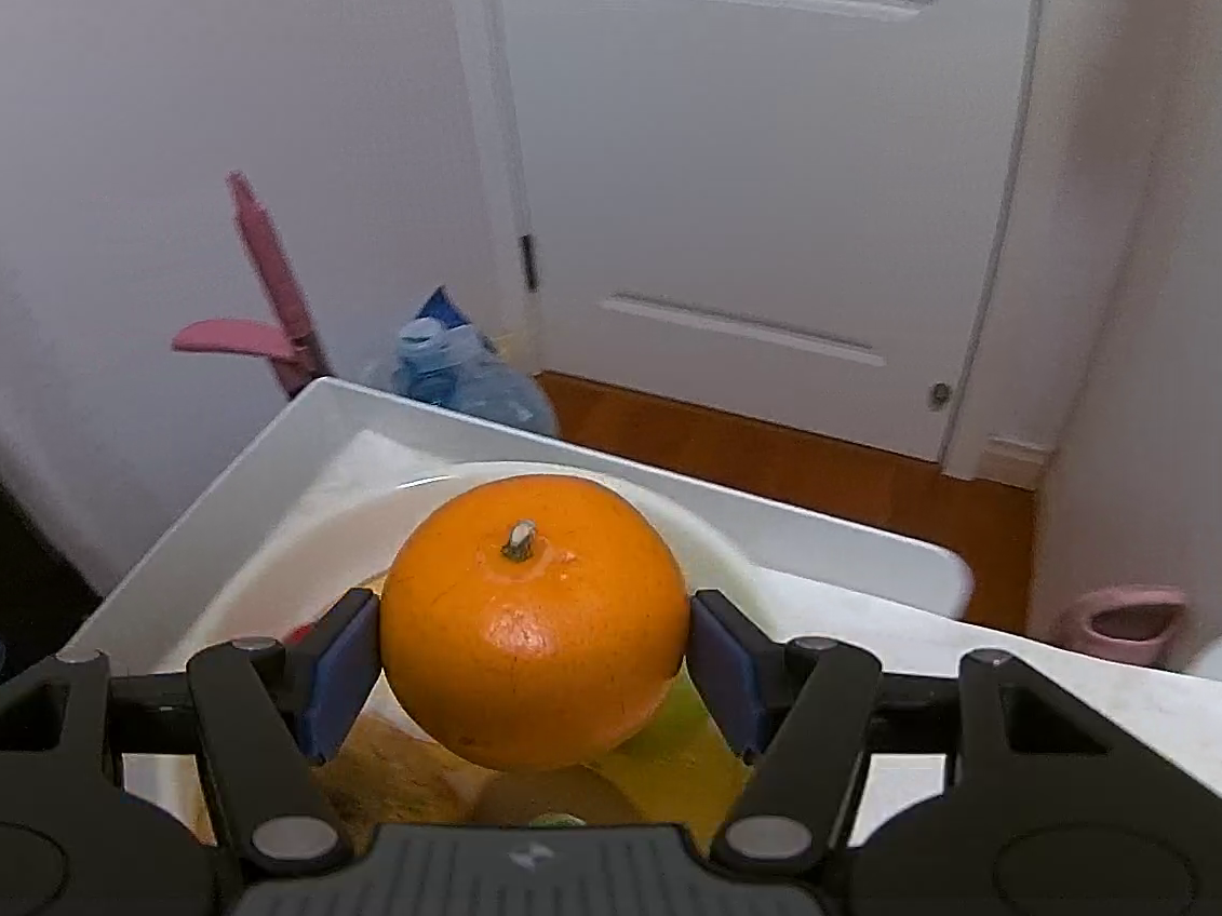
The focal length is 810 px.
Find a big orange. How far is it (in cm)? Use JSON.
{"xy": [532, 620], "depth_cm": 11.8}
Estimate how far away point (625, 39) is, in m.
1.040
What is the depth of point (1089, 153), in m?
0.810
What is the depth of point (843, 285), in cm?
114.0
